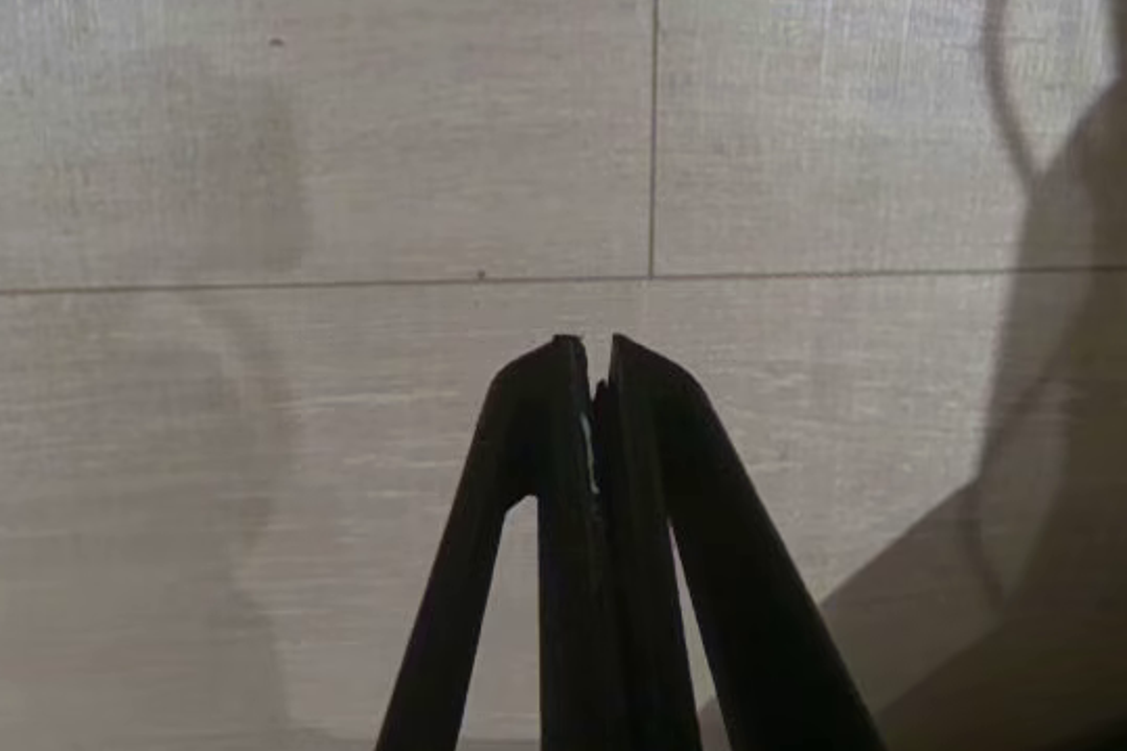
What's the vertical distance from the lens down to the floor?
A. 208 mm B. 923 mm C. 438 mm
C.

